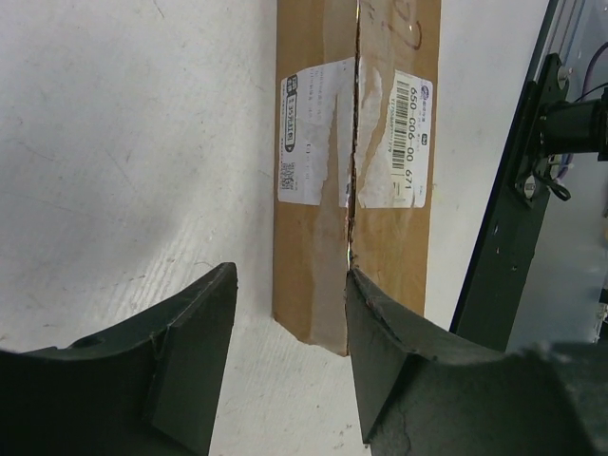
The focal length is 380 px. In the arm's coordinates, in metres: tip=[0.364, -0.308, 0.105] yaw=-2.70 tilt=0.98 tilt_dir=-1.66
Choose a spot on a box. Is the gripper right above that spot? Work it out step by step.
Box: pixel (356, 161)
Going straight down, the gripper lands at: (203, 249)
Offset right in the image ≈ 0.054 m
Offset up in the image ≈ 0.050 m
Image right, in the arm's axes = (cos(yaw), sin(yaw)) = (cos(-2.70), sin(-2.70)) = (-0.904, -0.427)
Image up, in the arm's axes = (-sin(yaw), cos(yaw)) = (0.427, -0.904)
Move = offset right * image right + offset up * image up = 0.054 * (-0.904, -0.427) + 0.050 * (0.427, -0.904) = (-0.027, -0.068) m
New position = tip + move = (0.364, -0.308) + (-0.027, -0.068) = (0.337, -0.376) m
Distance to move = sqrt((-0.027)^2 + (-0.068)^2) = 0.073 m
Lined up (within 0.02 m)? 0.073 >= 0.02, so no
